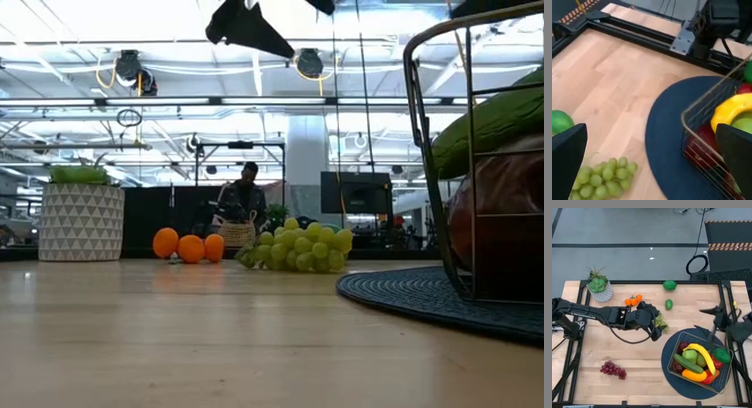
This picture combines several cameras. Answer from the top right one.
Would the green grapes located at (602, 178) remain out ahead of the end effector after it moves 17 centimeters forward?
no

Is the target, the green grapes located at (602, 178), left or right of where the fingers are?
left

